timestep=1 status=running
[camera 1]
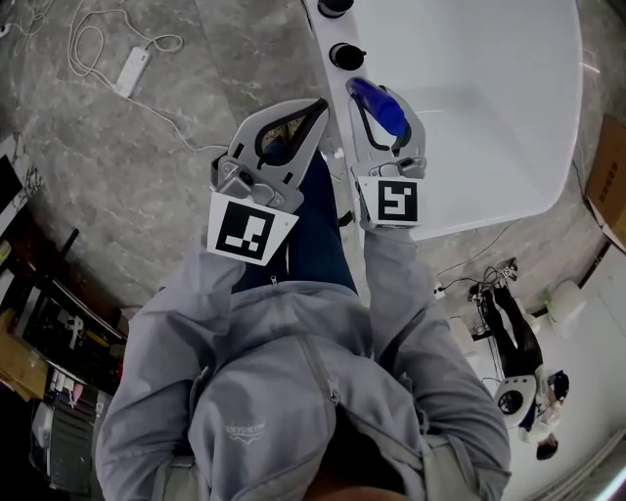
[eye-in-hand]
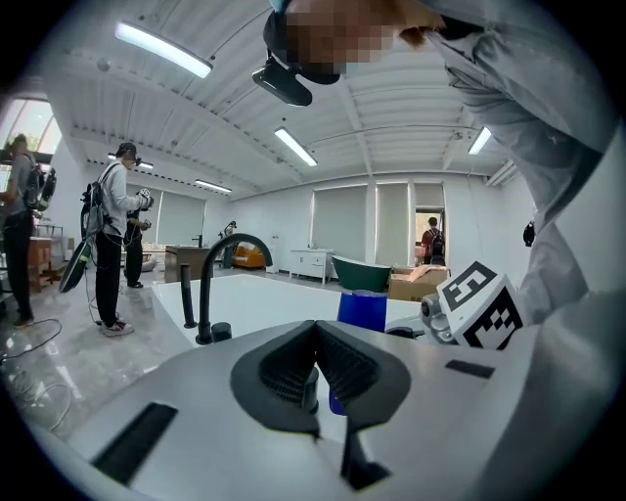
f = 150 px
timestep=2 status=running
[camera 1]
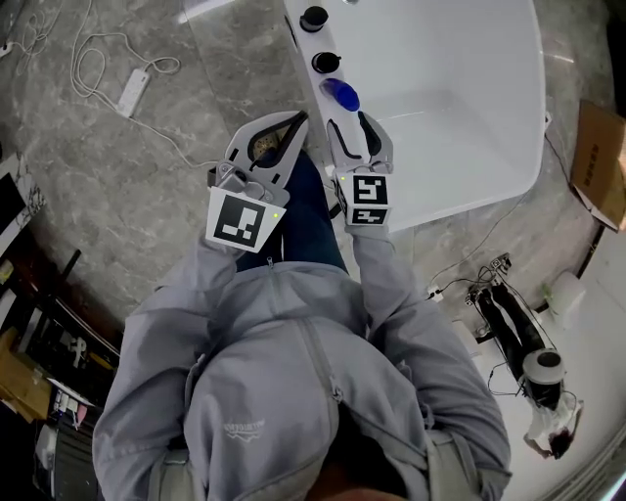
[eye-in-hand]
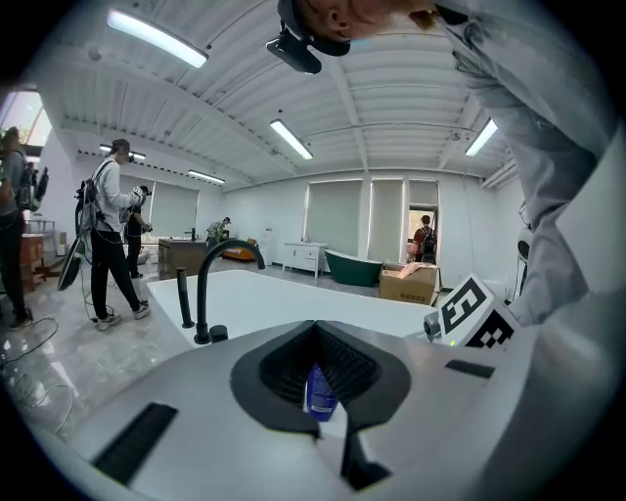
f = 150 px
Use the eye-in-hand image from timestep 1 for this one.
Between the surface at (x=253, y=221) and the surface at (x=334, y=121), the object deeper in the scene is the surface at (x=253, y=221).
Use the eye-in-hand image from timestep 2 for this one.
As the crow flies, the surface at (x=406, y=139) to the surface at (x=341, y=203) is 2.05 m.
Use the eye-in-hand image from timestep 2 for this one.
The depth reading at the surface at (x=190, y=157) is 2.65 m.
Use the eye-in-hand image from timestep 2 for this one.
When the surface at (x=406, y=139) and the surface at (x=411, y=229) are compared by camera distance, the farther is the surface at (x=411, y=229).
